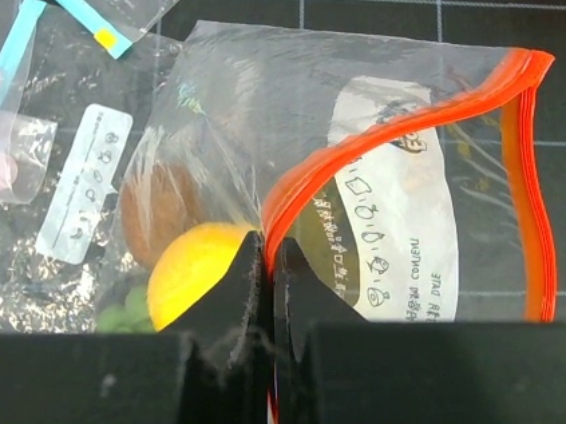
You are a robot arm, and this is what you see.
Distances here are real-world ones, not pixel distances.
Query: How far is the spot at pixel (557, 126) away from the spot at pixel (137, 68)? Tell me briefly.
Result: Close to 30.8 cm.
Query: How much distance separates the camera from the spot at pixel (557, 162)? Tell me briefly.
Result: About 38.0 cm.
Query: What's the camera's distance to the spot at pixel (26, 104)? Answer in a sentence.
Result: It's 35.8 cm away.
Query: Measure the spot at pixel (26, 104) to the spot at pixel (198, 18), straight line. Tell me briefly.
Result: Estimated: 13.5 cm.
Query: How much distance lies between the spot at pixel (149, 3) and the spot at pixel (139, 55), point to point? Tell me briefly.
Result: Close to 4.0 cm.
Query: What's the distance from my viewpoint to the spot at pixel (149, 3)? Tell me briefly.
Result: About 37.2 cm from the camera.
